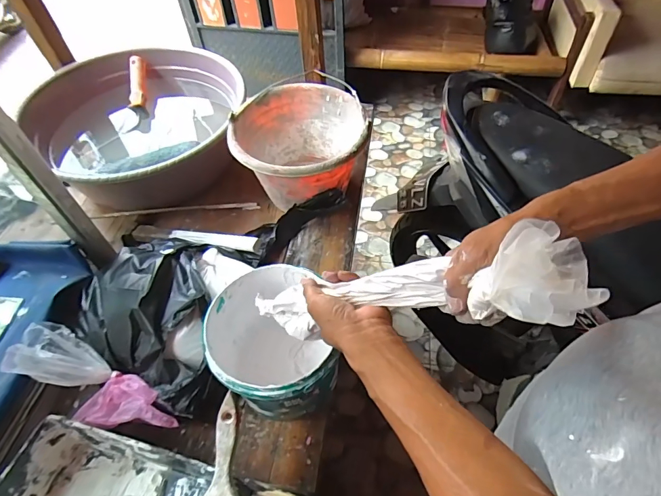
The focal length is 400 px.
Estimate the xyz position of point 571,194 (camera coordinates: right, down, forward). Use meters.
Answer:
(0.197, -0.044, 0.322)

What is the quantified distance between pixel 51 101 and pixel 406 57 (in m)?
1.531

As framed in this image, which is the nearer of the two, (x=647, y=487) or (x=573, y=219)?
(x=647, y=487)

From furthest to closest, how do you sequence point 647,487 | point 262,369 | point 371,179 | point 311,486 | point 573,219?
1. point 371,179
2. point 262,369
3. point 311,486
4. point 573,219
5. point 647,487

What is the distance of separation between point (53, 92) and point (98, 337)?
62.2cm

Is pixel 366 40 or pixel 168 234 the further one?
pixel 366 40

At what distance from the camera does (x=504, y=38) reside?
1901mm

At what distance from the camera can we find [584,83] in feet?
5.869

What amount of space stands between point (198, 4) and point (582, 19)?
1.730 metres

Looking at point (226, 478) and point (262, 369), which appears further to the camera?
point (262, 369)

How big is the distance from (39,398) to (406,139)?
6.256 feet

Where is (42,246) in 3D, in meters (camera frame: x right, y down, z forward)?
(-0.472, -0.001, 0.689)

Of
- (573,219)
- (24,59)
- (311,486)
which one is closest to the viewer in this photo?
(573,219)

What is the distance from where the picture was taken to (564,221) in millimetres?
324

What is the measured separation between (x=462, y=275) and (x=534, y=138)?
0.586m

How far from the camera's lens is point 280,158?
876mm

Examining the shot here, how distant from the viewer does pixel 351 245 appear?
29.79 inches

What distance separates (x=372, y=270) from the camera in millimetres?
1633

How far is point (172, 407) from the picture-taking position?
21.13 inches

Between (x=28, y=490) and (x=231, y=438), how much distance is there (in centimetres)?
27.8

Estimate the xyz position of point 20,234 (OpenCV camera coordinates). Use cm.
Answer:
(-61.7, -2.7, 84.0)

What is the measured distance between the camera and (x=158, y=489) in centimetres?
51.0

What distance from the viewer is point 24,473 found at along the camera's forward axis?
519 millimetres
